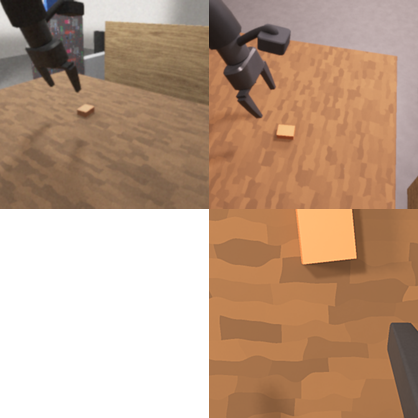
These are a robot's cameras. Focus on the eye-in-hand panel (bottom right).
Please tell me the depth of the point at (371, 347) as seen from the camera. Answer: approx. 0.218 m
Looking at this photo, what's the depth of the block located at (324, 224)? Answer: approx. 0.193 m
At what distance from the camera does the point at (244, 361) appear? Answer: approx. 0.214 m
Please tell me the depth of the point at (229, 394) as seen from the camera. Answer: approx. 0.216 m
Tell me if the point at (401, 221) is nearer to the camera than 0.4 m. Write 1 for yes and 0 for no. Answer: 1
